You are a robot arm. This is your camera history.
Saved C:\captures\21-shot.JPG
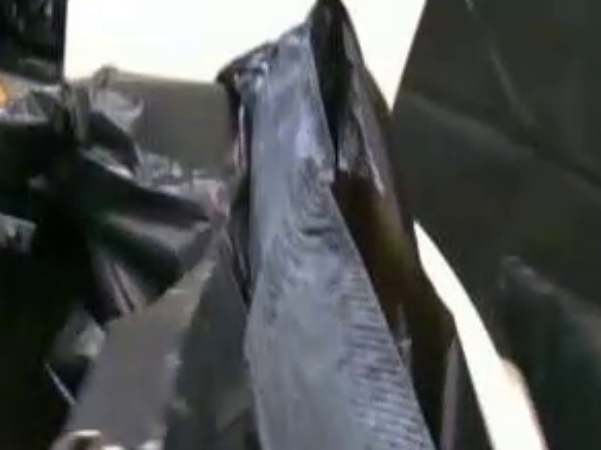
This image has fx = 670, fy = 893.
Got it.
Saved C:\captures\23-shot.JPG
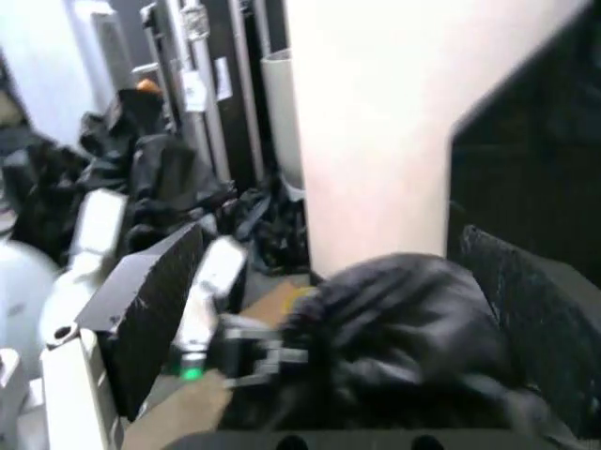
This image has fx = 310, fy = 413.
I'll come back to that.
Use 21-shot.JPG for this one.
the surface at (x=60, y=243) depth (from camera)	0.246 m
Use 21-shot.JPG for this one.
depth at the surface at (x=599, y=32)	0.380 m
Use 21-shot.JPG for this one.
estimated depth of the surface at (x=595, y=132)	0.400 m
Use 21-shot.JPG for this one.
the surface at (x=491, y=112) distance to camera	0.417 m
